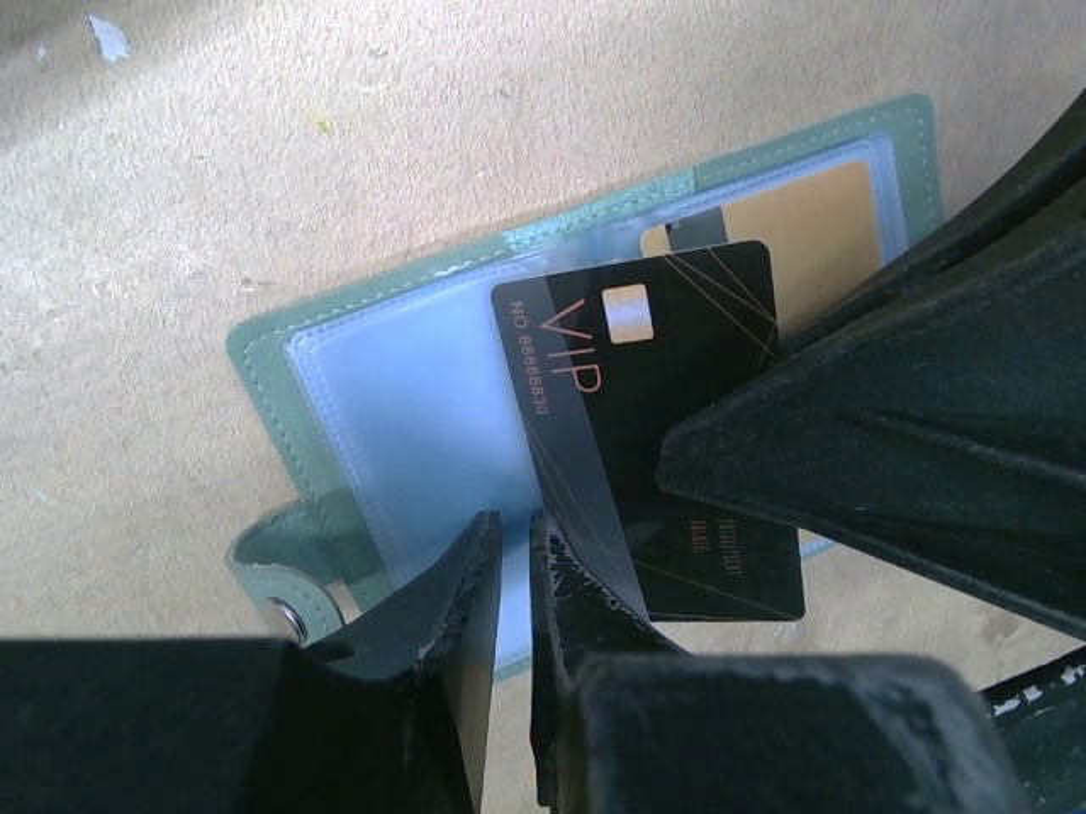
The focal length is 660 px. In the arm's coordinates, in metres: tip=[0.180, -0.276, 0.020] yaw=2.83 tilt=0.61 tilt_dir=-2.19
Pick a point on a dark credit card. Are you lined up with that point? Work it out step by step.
Dark credit card: pixel (623, 348)
Spot straight below the gripper: (509, 510)
Offset right in the picture ≈ 0.021 m
Offset up in the picture ≈ 0.040 m
Picture right, in the arm's axes = (cos(yaw), sin(yaw)) = (cos(2.83), sin(2.83)) = (-0.952, 0.307)
Picture up, in the arm's axes = (-sin(yaw), cos(yaw)) = (-0.307, -0.952)
Move = offset right × picture right + offset up × picture up = 0.021 × (-0.952, 0.307) + 0.040 × (-0.307, -0.952) = (-0.032, -0.032) m
Goal = tip + move = (0.180, -0.276) + (-0.032, -0.032) = (0.148, -0.308) m
Length of the move = √((-0.032)² + (-0.032)²) = 0.045 m
Lined up (within 0.02 m)? 0.045 ≥ 0.02, so no
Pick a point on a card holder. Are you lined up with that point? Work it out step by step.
Card holder: pixel (379, 385)
Spot straight below the gripper: (509, 510)
Offset right in the picture ≈ -0.028 m
Offset up in the picture ≈ 0.032 m
Picture right, in the arm's axes = (cos(yaw), sin(yaw)) = (cos(2.83), sin(2.83)) = (-0.952, 0.307)
Picture up, in the arm's axes = (-sin(yaw), cos(yaw)) = (-0.307, -0.952)
Move = offset right × picture right + offset up × picture up = -0.028 × (-0.952, 0.307) + 0.032 × (-0.307, -0.952) = (0.017, -0.039) m
Goal = tip + move = (0.180, -0.276) + (0.017, -0.039) = (0.197, -0.315) m
Length of the move = √(0.017² + (-0.039)²) = 0.043 m
Lined up (within 0.02 m)? 0.043 ≥ 0.02, so no
